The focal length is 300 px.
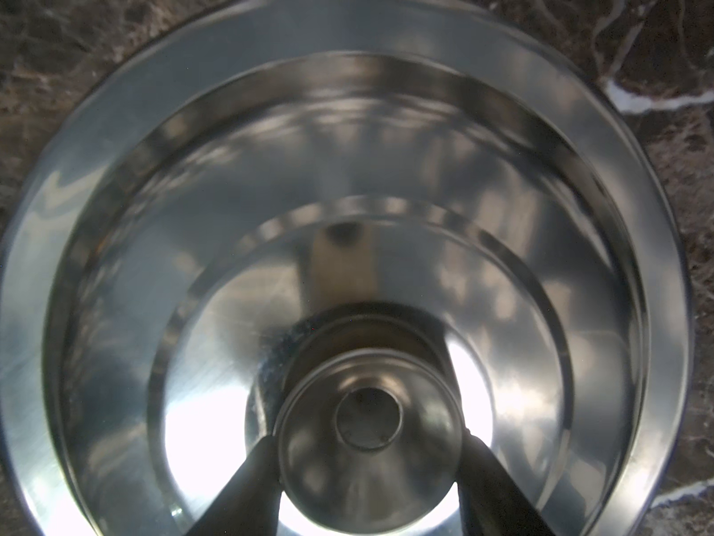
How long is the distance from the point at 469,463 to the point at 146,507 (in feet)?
0.356

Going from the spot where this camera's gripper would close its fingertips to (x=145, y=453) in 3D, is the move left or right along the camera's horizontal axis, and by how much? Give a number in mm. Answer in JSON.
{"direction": "left", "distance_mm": 75}

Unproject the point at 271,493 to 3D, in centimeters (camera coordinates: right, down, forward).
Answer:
(-2.2, 5.6, 7.9)

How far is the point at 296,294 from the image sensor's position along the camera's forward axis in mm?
98

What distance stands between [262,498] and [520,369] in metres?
0.088

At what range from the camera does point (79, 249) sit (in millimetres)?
97

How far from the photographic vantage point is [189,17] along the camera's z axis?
0.097m

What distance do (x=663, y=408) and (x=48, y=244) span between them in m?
0.215

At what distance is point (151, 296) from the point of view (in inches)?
3.95

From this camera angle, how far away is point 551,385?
0.103m

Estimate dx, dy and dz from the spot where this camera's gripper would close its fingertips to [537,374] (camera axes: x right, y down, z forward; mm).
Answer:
(60, -18, 8)

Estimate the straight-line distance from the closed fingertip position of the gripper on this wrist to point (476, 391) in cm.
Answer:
4.0

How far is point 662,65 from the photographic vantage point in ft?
0.351

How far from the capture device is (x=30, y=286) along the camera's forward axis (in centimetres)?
9.5

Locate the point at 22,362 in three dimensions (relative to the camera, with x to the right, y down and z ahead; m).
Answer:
(-0.104, 0.027, 0.096)

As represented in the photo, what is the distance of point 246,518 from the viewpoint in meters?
0.065

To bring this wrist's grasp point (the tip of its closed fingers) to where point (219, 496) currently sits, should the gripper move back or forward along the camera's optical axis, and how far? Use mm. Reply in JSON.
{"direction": "back", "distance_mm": 27}

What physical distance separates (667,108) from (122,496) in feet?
0.764

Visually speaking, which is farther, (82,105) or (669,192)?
(669,192)

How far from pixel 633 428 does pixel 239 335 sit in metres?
0.144

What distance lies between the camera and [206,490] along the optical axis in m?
0.102

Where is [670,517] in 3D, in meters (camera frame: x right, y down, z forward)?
(0.147, 0.108, 0.132)

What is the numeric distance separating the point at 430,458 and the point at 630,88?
0.455 ft
